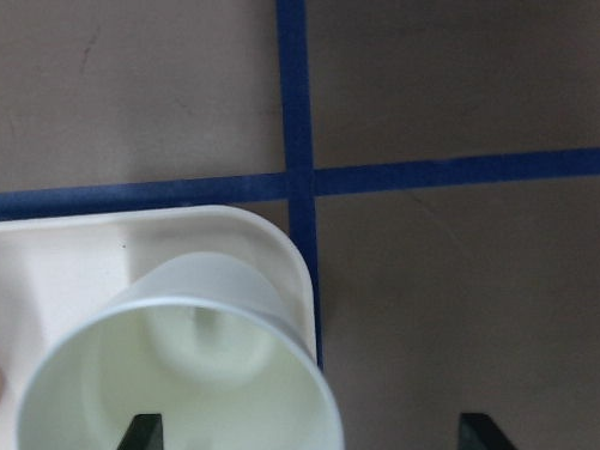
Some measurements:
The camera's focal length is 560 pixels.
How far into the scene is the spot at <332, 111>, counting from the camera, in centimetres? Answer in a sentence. The distance between the lens and the spot at <332, 111> is 19.7 centimetres.
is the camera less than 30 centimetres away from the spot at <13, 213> Yes.
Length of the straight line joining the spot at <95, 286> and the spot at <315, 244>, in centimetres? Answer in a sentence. A string stretched from the spot at <95, 286> to the spot at <315, 244> would measure 8.2 centimetres.
